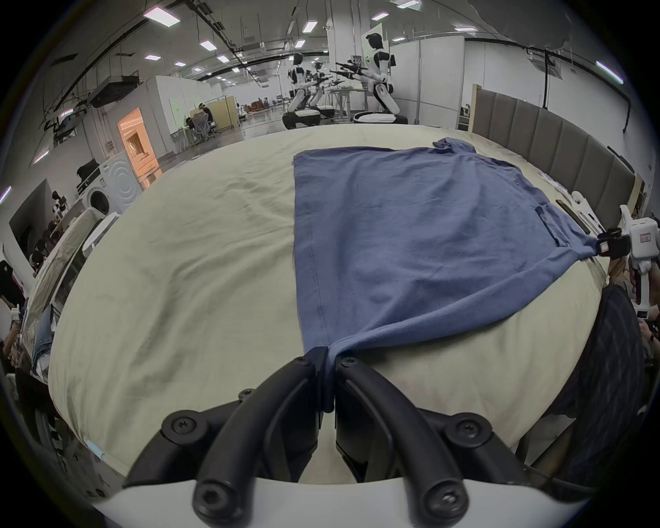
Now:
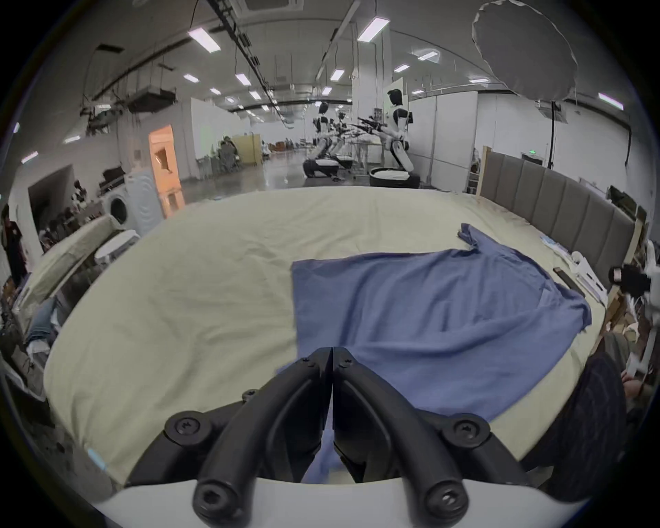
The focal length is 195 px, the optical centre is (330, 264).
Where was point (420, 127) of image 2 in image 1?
[404, 72]
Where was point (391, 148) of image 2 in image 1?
[374, 91]
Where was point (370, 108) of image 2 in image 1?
[349, 55]
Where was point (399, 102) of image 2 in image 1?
[379, 46]
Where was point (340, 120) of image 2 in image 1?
[317, 70]
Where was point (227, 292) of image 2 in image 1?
[206, 226]
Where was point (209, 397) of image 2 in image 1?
[187, 340]
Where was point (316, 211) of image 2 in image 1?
[299, 145]
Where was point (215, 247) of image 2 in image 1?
[193, 193]
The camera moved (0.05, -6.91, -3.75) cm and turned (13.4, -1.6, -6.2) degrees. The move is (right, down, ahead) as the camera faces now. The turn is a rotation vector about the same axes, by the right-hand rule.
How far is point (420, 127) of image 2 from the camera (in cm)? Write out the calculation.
Same point in image 1: (404, 72)
Lens distortion: too large to triangulate
Estimated depth: about 303.1 cm
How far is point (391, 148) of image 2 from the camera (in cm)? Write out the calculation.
Same point in image 1: (374, 91)
Lens distortion: too large to triangulate
Estimated depth: about 235.4 cm
